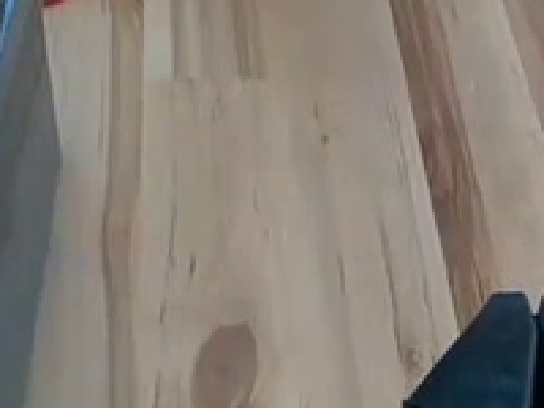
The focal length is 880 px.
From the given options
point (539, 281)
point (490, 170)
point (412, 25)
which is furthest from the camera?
point (412, 25)

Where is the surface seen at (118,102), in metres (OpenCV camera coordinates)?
(-0.047, -0.033, 0.299)

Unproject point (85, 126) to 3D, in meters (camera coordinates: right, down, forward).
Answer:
(-0.056, -0.024, 0.293)

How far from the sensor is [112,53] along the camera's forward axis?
0.312 meters

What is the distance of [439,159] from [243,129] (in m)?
0.064

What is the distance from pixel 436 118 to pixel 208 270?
9.3 centimetres

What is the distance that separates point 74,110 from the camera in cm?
29.7

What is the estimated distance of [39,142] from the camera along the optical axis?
249mm

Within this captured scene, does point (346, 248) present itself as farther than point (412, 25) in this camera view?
No

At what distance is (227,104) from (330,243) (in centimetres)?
6.3

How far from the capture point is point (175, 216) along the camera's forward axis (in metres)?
0.273

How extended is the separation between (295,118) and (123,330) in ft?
0.292

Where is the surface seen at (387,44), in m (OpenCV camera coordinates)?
(0.042, -0.057, 0.315)

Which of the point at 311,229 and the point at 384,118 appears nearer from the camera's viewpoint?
the point at 311,229

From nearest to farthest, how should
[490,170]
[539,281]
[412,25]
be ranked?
1. [539,281]
2. [490,170]
3. [412,25]

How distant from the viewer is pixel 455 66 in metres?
0.309

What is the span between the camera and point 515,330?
0.087m

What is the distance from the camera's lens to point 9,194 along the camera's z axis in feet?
0.705

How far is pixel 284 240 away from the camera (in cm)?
26.8

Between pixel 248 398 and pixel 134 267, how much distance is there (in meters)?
0.052

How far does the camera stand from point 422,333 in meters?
0.249

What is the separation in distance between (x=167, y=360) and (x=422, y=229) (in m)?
0.083

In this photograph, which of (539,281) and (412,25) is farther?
(412,25)
